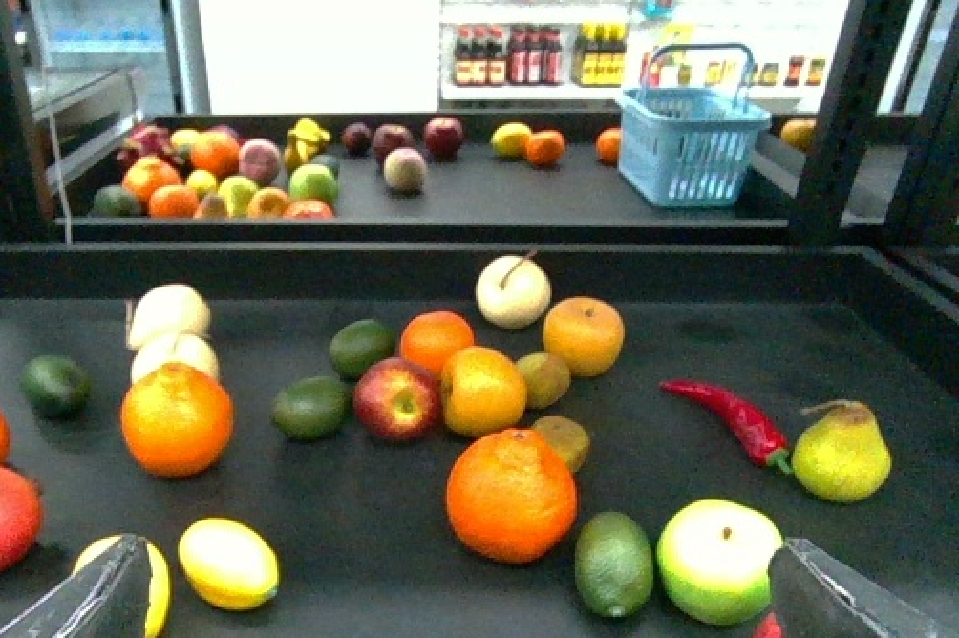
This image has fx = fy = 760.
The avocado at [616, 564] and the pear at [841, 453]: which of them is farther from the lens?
the pear

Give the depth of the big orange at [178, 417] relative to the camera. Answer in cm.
66.5 centimeters

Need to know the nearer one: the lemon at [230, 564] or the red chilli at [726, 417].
the lemon

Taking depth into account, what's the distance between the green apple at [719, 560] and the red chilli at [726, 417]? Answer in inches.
10.9 inches

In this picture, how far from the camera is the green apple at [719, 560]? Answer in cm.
52.3 centimeters

